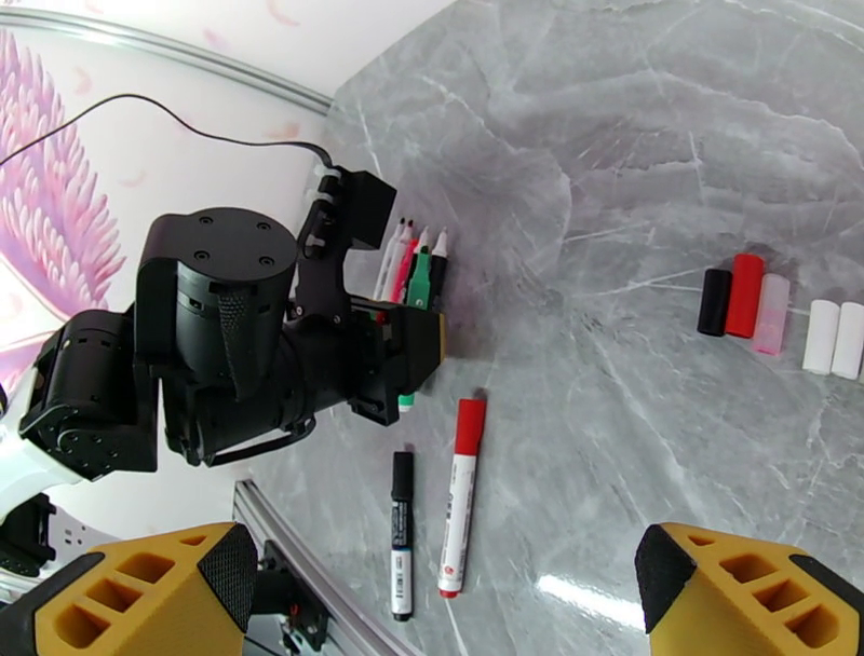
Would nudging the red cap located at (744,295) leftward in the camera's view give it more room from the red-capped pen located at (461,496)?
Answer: No.
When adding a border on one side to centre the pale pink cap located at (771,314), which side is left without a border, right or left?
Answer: Left.
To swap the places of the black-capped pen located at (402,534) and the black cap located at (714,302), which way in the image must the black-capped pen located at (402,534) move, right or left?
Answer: Right.
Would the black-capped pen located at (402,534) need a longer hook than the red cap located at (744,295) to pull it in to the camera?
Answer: Yes.
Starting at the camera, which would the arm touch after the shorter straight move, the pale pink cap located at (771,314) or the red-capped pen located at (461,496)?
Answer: The pale pink cap.
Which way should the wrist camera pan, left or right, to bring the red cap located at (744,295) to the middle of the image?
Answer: Right.
